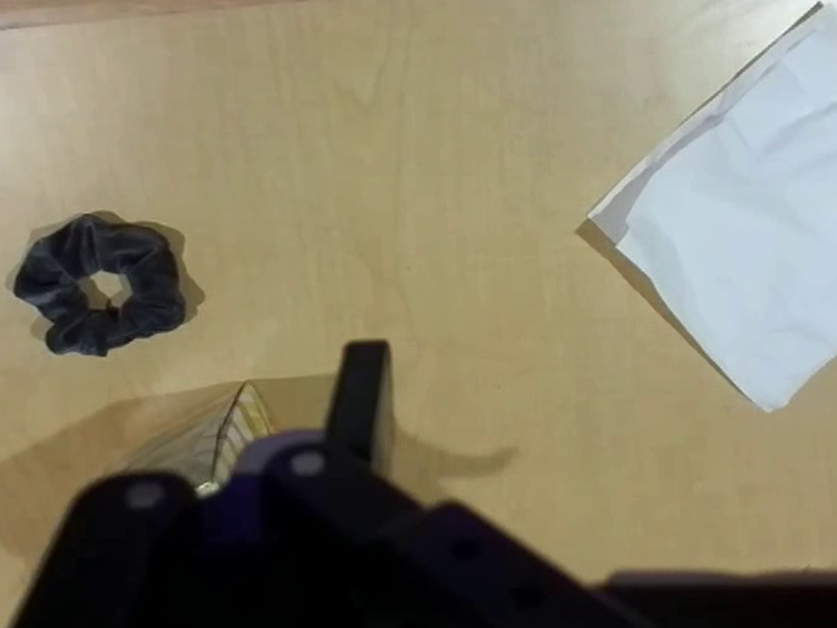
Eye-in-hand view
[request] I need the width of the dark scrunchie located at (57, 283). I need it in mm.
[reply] approximately 100 mm
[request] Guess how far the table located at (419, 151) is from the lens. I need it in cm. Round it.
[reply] approximately 59 cm
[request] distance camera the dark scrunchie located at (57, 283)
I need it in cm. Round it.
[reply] approximately 59 cm
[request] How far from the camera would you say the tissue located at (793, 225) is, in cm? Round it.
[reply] approximately 62 cm
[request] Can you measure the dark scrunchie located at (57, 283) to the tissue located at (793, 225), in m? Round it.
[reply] approximately 0.49 m
